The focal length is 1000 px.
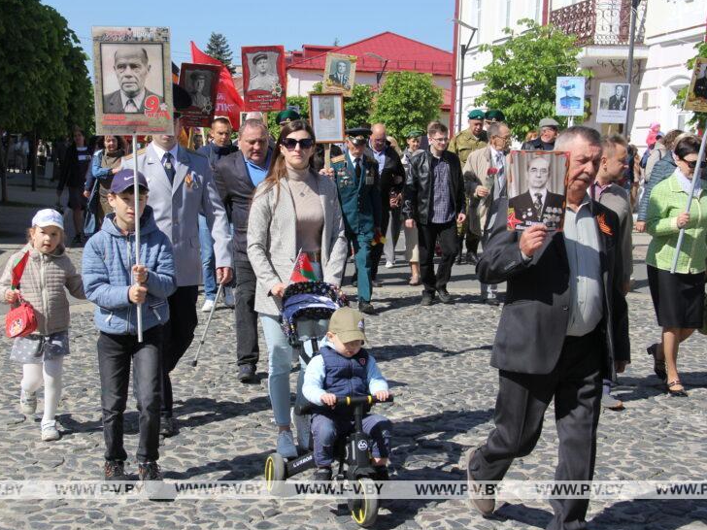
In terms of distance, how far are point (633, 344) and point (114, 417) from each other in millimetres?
5971

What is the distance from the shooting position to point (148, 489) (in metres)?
5.12

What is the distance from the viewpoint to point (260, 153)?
7.50m

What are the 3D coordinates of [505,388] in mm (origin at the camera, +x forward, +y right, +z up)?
(4678, 713, -581)

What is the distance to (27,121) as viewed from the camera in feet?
64.3

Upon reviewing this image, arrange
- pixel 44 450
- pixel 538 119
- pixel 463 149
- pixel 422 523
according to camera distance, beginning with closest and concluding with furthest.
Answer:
pixel 422 523 → pixel 44 450 → pixel 463 149 → pixel 538 119

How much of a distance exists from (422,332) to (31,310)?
463cm

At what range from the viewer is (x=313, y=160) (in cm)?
653

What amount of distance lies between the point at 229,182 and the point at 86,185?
5.58 meters

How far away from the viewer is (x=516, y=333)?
4.53 meters

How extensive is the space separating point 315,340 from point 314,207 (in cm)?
91

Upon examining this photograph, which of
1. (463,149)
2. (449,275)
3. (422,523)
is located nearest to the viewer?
(422,523)

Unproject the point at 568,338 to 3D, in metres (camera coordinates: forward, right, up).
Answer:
(4.60, 0.99, -0.34)

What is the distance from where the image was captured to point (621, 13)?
2857cm

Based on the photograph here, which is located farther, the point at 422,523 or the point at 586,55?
the point at 586,55

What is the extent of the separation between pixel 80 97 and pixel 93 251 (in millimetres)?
31433

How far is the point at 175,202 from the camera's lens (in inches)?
255

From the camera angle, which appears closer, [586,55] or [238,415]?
[238,415]

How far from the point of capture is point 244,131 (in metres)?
7.45

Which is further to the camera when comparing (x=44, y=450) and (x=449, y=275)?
(x=449, y=275)

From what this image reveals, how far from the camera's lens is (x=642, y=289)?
44.0 feet

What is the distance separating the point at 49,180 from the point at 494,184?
130ft

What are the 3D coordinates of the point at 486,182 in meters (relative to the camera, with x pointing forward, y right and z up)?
(12.96, 1.72, 1.07)
